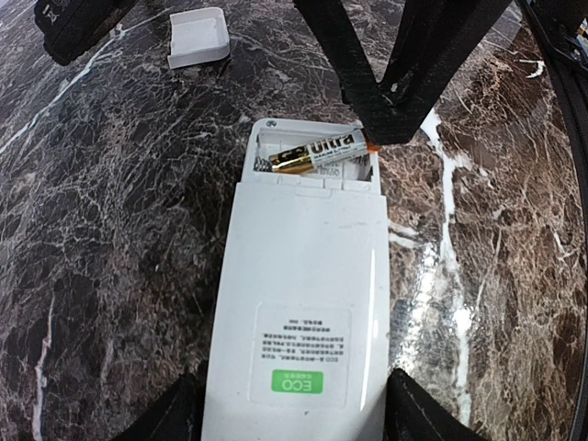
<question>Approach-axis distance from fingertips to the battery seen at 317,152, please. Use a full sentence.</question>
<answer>Depth-wise, along the approach, the battery seen at 317,152 lies in front of the fingers by 0.056 m.</answer>
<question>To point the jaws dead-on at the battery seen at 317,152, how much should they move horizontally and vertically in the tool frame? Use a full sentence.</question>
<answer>Aligning the claw with the battery seen at 317,152 in the gripper's frame takes 0.009 m to the right and 0.063 m up.</answer>
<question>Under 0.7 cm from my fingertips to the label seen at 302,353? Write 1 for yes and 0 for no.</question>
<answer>0</answer>
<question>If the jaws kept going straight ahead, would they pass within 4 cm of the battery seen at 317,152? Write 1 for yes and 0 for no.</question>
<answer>0</answer>
